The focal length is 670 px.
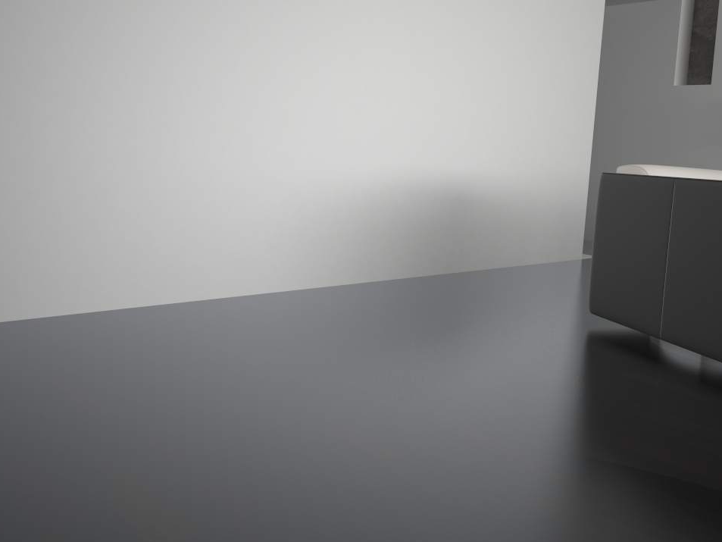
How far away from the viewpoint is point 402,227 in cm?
363

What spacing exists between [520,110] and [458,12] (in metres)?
0.86

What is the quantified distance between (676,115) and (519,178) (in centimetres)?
243

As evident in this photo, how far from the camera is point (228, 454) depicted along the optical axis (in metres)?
1.47

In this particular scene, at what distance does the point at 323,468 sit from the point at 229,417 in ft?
1.08

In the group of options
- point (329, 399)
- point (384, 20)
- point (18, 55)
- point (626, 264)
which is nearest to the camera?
point (329, 399)

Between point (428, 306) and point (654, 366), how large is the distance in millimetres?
991

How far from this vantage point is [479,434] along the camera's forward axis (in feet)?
5.52

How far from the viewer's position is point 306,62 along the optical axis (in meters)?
2.98

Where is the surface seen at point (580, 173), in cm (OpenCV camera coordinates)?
(162, -71, 488)

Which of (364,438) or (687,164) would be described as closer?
(364,438)

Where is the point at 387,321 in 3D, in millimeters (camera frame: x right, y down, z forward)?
(106, 197, 2727)

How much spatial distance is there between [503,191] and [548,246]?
2.35ft

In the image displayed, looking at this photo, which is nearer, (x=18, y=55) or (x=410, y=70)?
(x=18, y=55)

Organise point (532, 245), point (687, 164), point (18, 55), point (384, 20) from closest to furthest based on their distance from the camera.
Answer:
point (18, 55)
point (384, 20)
point (532, 245)
point (687, 164)

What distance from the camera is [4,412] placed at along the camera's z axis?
5.21 feet

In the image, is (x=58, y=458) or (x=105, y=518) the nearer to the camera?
(x=105, y=518)

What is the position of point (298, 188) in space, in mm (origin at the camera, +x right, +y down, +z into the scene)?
(-293, -383, 3077)

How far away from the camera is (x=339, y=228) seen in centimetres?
330

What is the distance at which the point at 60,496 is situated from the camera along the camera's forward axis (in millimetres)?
1259

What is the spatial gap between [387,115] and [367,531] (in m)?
2.51

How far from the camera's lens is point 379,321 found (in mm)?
2705

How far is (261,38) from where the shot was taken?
2788 mm
